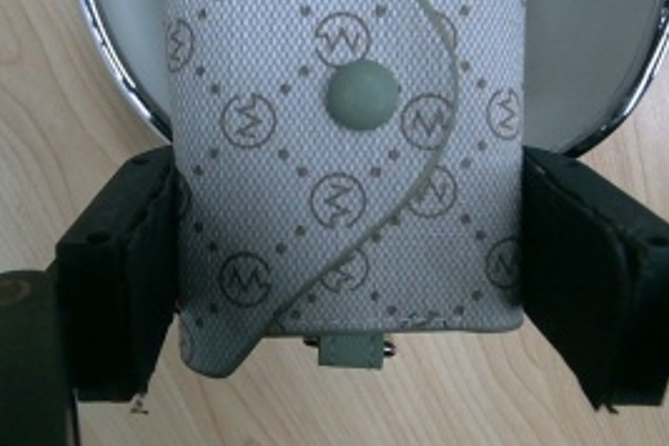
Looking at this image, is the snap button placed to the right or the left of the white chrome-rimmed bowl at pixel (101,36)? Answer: right
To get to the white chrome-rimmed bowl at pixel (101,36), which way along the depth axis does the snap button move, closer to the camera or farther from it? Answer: farther
